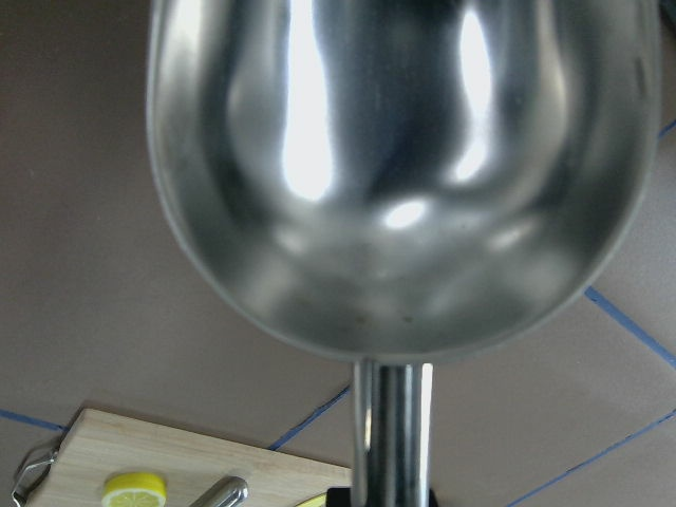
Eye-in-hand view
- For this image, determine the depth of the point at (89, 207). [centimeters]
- 30.9 cm
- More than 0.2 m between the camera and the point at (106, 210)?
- Yep
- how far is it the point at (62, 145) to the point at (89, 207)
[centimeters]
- 4.3 cm
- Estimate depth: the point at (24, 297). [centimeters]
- 34.5 cm
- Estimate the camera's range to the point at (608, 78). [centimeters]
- 11.5 cm
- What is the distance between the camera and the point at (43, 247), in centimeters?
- 32.2 cm
